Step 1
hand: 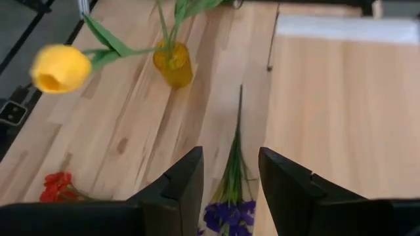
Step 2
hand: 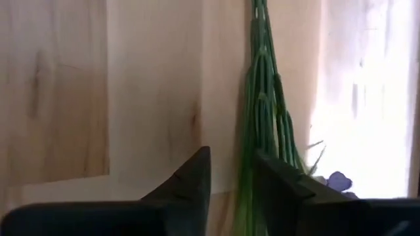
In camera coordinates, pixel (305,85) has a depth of 14.6 cm.
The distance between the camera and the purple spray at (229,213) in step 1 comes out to 32.4 cm.
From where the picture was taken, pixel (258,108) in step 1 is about 43.4 cm away.
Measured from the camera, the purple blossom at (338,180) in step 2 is 17.2 cm away.
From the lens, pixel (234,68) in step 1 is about 48.1 cm away.
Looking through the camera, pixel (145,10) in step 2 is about 9.5 cm away.
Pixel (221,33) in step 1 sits 52.7 cm from the camera.
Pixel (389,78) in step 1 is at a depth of 27.1 cm.
